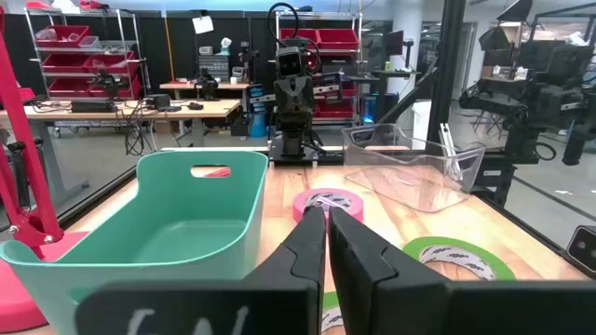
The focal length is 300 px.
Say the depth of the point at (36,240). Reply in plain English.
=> Relative to the camera, the point at (36,240) sits at a depth of 1.1 feet.
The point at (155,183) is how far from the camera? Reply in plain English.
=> The camera sees the point at (155,183) at a depth of 1.4 feet.
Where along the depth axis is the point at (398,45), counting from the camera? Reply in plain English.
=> The distance from the camera to the point at (398,45) comes out to 13.2 feet.
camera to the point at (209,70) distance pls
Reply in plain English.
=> From the lens, the point at (209,70) is about 15.0 feet away.
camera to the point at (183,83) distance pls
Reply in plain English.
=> The camera is separated from the point at (183,83) by 14.7 feet.
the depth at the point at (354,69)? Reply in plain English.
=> Relative to the camera, the point at (354,69) sits at a depth of 14.7 feet.
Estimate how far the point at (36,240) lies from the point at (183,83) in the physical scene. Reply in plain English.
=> Measured in 3D, the distance from the point at (183,83) to the point at (36,240) is 15.1 feet.
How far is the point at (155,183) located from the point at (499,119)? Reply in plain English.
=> In the real scene, the point at (155,183) and the point at (499,119) are separated by 3.0 feet, point to point.
